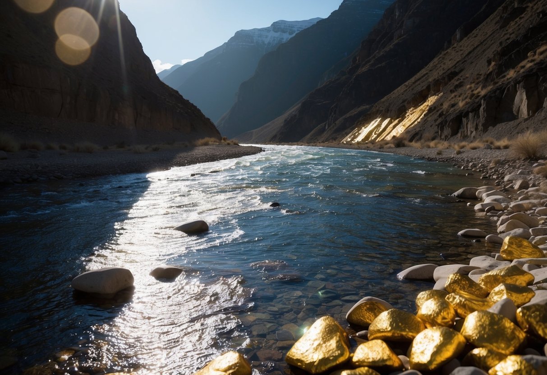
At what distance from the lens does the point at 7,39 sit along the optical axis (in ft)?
86.2

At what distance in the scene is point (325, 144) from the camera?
61.8 metres

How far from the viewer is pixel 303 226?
6.95 meters

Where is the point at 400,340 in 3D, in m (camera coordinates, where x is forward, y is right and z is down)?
(2.85, 0.94, 1.14)

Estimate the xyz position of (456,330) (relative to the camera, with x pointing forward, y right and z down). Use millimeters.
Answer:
(2820, 1336, 1044)

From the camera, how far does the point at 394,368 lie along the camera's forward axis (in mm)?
2471

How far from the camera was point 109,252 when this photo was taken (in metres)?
5.49

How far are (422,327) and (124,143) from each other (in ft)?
96.2

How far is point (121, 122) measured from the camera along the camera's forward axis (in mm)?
33844

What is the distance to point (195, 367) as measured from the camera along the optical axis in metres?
2.73

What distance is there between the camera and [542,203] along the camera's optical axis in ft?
23.4

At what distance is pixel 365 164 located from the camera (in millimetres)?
20016

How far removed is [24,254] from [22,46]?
28.2 metres

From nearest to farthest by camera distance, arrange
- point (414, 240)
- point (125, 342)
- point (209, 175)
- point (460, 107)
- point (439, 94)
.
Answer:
point (125, 342) < point (414, 240) < point (209, 175) < point (460, 107) < point (439, 94)

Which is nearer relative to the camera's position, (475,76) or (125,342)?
(125,342)

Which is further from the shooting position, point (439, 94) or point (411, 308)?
point (439, 94)

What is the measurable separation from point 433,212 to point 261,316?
558 centimetres

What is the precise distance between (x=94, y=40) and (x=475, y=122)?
116 feet

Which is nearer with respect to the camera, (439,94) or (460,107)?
(460,107)

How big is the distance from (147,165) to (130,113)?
718 inches

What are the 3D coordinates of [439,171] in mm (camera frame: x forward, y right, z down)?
(16094, 6927, -687)

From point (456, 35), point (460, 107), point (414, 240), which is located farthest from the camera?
point (456, 35)

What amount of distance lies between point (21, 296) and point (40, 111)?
26901mm
